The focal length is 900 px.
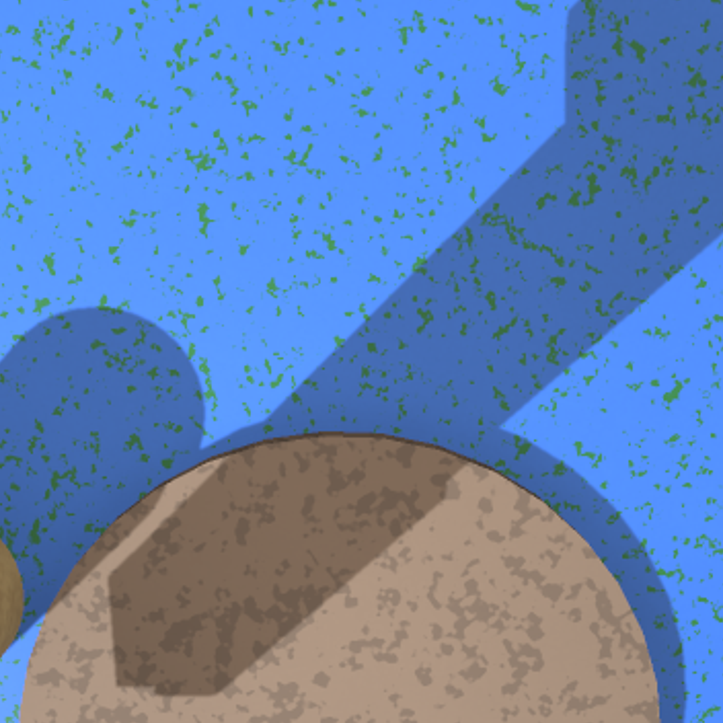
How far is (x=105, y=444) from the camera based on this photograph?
13.3cm

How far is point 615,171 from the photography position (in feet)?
0.431

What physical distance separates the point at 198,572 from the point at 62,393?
33 millimetres

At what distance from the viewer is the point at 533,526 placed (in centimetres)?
13.3

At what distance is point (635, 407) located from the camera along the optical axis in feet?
0.444

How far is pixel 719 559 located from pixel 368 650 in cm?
5.6

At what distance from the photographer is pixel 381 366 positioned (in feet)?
0.437

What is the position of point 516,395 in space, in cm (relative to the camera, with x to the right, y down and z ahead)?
(2.3, 0.5, 13.5)

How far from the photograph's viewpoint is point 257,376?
5.23 inches

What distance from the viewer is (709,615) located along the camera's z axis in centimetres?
14.0

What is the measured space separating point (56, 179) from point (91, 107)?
1.1 cm

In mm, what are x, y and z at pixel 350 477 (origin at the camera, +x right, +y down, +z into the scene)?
(-2, 17, 131)

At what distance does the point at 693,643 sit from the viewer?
14.0 cm

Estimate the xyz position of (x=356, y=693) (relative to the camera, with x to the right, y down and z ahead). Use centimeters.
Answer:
(-0.1, 5.1, 13.5)

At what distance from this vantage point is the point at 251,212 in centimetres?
13.0
